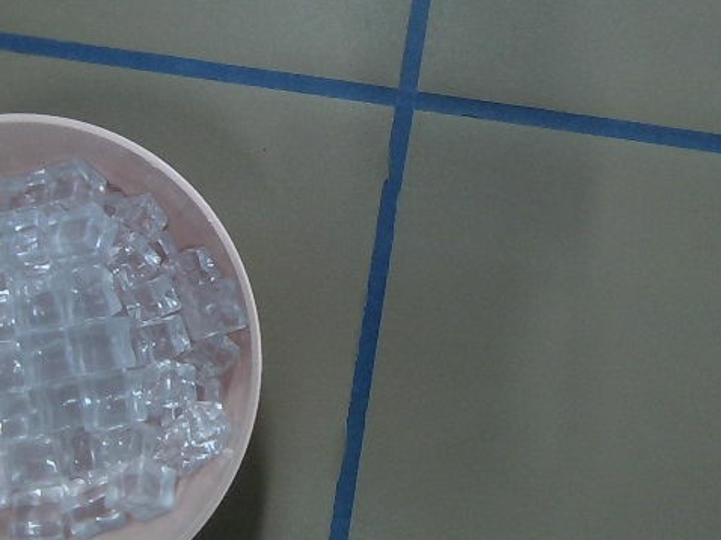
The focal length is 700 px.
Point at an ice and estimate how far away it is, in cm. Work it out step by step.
Position in the image: (36, 506)
Edges: (11, 521), (64, 520)
Apparent size = √((64 - 11)² + (521 - 520)²) = 53 px
Physical size ≈ 2.3 cm
Depth = focal length × physical size / apparent size = 700 × 2.3 / 53 = 30.4 cm
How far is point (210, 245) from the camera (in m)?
0.307
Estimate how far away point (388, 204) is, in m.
0.376
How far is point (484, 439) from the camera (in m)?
0.368
